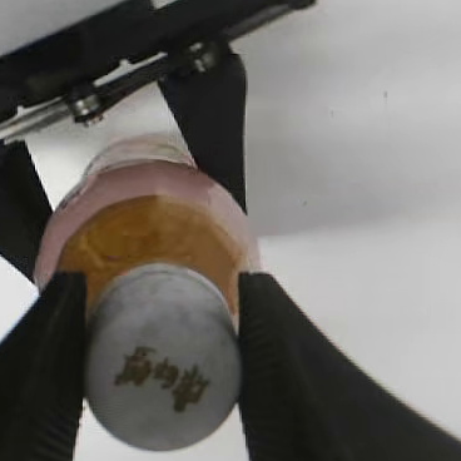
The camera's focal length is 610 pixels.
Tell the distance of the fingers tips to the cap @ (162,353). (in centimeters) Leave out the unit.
1.8
